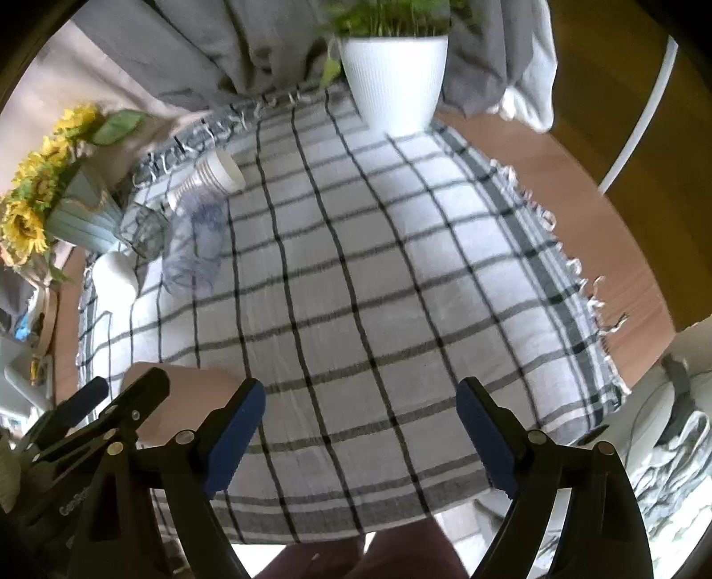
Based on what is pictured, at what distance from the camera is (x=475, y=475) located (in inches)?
7.29

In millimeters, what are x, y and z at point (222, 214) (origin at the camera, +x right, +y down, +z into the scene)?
(-156, -104, 272)

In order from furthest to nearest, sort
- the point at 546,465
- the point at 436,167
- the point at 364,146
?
the point at 364,146 → the point at 436,167 → the point at 546,465

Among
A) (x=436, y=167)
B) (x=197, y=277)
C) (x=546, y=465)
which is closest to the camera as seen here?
(x=546, y=465)

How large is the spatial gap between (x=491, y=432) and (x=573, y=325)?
8.75 inches

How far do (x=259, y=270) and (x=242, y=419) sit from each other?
0.22m

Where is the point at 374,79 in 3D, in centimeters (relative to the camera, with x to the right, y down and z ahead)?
(1.7, -27.2, 24.6)

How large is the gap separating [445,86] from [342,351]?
1.409ft

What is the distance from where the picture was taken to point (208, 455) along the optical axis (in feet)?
0.20

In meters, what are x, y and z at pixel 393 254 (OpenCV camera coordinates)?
(0.033, -0.051, 0.266)

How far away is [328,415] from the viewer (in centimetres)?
21.9

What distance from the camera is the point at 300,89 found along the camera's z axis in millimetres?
363

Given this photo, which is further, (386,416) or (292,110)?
(292,110)

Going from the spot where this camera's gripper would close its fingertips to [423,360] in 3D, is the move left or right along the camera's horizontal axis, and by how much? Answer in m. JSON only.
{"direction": "right", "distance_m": 0.053}

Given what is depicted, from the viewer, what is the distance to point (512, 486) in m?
0.06

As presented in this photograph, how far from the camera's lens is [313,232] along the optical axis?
28.6 cm

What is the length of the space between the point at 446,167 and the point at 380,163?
83 millimetres

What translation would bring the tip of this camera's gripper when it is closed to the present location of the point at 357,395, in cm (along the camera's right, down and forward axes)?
(-0.3, 3.8, 9.3)

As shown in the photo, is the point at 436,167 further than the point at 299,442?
Yes

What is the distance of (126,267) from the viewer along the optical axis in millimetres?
267

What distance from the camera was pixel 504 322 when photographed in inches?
8.97

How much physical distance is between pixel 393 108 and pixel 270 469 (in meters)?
0.43

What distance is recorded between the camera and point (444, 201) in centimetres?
28.2

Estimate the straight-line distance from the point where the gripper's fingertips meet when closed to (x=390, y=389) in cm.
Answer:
10.1

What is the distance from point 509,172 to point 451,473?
0.34m

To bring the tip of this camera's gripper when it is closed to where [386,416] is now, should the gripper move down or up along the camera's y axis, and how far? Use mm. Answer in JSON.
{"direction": "down", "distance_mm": 55}

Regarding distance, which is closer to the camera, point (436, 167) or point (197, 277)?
point (197, 277)
